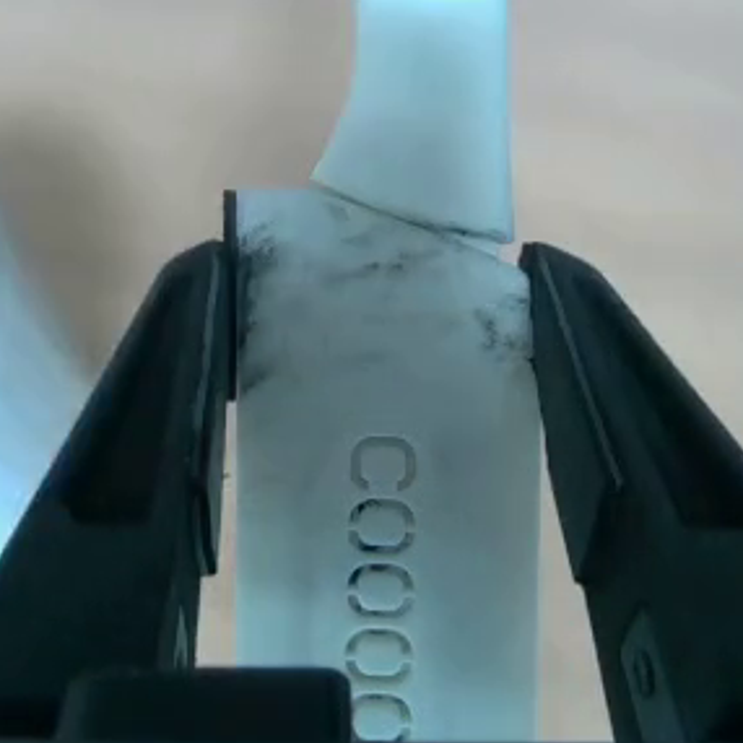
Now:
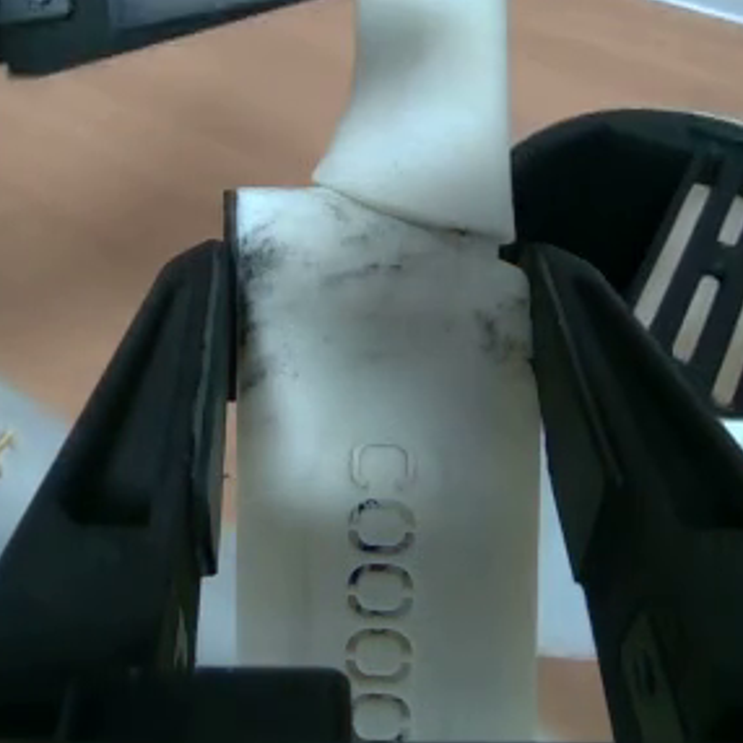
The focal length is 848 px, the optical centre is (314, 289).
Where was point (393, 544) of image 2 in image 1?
moved
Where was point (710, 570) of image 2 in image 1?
on the gripper
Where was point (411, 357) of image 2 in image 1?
moved
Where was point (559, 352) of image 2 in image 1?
on the gripper
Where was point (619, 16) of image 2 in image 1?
out of view
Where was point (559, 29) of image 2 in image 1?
out of view
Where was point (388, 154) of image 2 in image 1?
moved
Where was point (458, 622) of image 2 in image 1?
moved
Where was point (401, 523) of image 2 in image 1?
moved
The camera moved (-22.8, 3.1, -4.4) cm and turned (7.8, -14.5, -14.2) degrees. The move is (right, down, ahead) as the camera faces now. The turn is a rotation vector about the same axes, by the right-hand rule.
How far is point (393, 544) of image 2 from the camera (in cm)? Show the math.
Same point in image 1: it moved, so can't triangulate
Depth ≈ 11.9 cm
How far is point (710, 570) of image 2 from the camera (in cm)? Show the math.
Same point in image 1: it moves with the camera, so can't triangulate
Depth ≈ 7.6 cm
